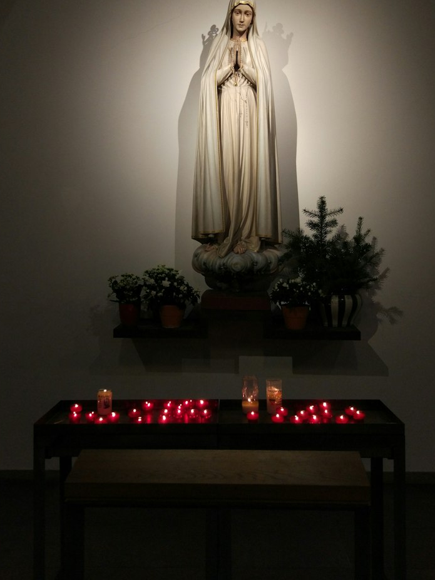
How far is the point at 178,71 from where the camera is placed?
397 centimetres

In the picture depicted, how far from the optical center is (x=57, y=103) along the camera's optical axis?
3.96 metres

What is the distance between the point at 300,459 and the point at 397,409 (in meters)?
2.24

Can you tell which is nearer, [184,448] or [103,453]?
[103,453]

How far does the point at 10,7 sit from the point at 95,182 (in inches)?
49.5

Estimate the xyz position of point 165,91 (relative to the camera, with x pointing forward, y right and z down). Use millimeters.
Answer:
(3967, -333, -1269)

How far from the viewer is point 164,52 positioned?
3.97 m

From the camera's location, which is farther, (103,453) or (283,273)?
(283,273)

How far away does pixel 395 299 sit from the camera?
3.96 meters

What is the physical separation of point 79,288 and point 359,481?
2.62 metres

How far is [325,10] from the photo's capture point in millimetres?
3937

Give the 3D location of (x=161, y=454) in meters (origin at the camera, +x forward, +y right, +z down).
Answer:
(1.98, -0.17, 0.51)

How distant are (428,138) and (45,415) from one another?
2813mm

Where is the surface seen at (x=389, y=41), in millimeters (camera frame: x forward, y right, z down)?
(3917, 1098, -1585)

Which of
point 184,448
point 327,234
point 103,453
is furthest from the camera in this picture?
point 327,234

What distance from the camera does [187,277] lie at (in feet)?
13.1

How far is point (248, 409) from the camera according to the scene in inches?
112

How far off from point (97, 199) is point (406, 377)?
225 cm

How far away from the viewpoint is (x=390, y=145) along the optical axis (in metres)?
3.92

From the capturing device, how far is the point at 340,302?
3.62 meters

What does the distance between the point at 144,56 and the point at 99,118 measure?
0.49 meters

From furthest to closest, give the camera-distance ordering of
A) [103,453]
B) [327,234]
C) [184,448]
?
[327,234] → [184,448] → [103,453]

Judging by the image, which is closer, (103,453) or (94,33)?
(103,453)
